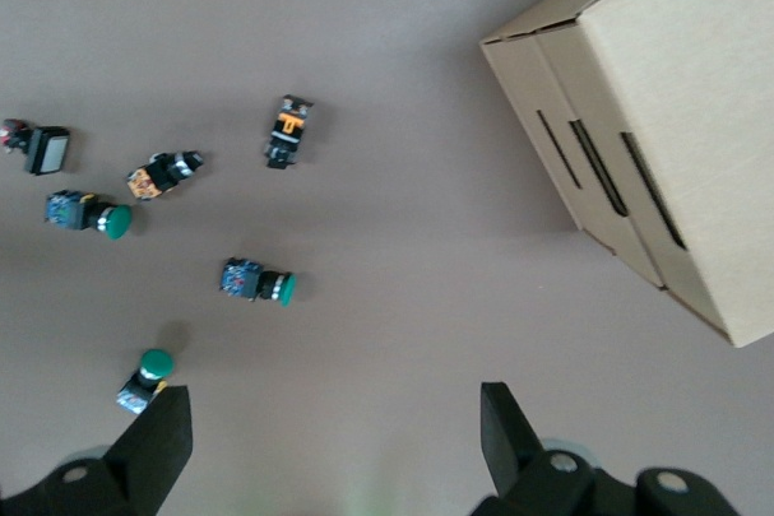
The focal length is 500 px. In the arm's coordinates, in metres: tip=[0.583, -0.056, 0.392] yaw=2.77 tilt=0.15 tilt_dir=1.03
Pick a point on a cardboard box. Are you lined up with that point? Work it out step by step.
Cardboard box: at (647, 121)
Spot straight below the gripper: (364, 172)
Offset right in the image ≈ 0.168 m
Offset up in the image ≈ 0.075 m
Image right, in the arm's axes = (cos(yaw), sin(yaw)) = (cos(2.77), sin(2.77)) = (-0.932, 0.363)
Image up, in the arm's axes = (-sin(yaw), cos(yaw)) = (-0.363, -0.932)
Move = offset right × image right + offset up × image up = 0.168 × (-0.932, 0.363) + 0.075 × (-0.363, -0.932) = (-0.184, -0.009) m
New position = tip + move = (0.583, -0.056) + (-0.184, -0.009) = (0.399, -0.065) m
Distance to move = √((-0.184)² + (-0.009)²) = 0.184 m
Lined up (within 0.02 m)? 0.184 ≥ 0.02, so no
